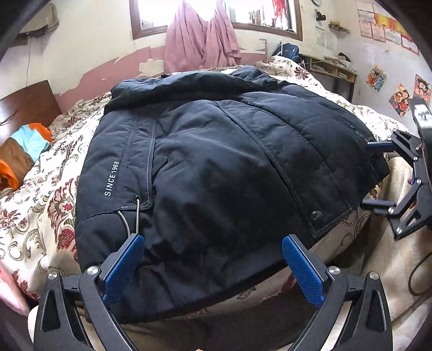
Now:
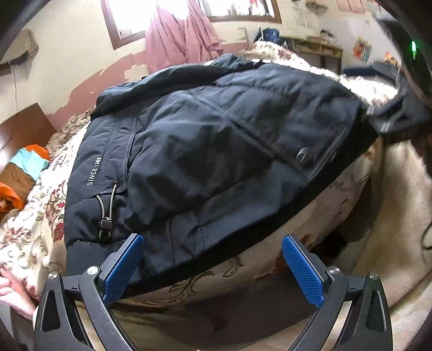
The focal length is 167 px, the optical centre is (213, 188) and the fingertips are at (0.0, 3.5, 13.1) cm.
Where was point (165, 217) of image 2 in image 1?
[198, 248]
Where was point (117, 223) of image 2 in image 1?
[144, 248]
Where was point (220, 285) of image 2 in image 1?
[231, 306]
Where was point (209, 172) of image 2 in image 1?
[244, 211]
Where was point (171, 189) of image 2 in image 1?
[208, 223]
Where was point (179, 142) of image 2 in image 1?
[216, 170]
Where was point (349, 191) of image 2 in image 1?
[352, 225]
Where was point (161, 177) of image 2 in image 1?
[198, 208]
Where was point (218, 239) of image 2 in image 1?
[247, 275]
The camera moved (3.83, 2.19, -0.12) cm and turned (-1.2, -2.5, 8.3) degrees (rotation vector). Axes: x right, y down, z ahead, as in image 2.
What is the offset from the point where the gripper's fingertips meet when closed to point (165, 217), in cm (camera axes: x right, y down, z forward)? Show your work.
Match in image 1: (198, 248)
Lens distortion: small
Without the rotation = (198, 248) rotated by (1.2, 2.5, -8.3) degrees = (214, 245)
Shift in x = 214 − 165 = 49 px
Pixels from centre = 214 − 213 = 1 px
Depth = (focal length × move right − pixels from centre × move ahead) ÷ shift = (167 × 3.83 − 1 × (-0.12)) ÷ 49 = (639.61 − (-0.12)) ÷ 49 = 639.73 ÷ 49 = 13.1 cm
Right of the camera ≈ -4.0 cm
Down from the camera ≈ 2.4 cm
Offset = (right, down, depth) − fingertips = (-4.0, 2.4, 13.1) − (0.0, 3.5, 13.1) = (-4.0, -1.1, 0.0) cm
Between the fingers? maybe
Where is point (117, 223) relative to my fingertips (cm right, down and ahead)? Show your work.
Match in image 1: (144, 248)
Lens distortion: too large to triangulate
Estimated depth ≈ 12.0 cm
Right of the camera ≈ -7.9 cm
Down from the camera ≈ 2.9 cm
Offset = (right, down, depth) − fingertips = (-7.9, 2.9, 12.0) − (0.0, 3.5, 13.1) = (-7.9, -0.6, -1.1) cm
Between the fingers? no
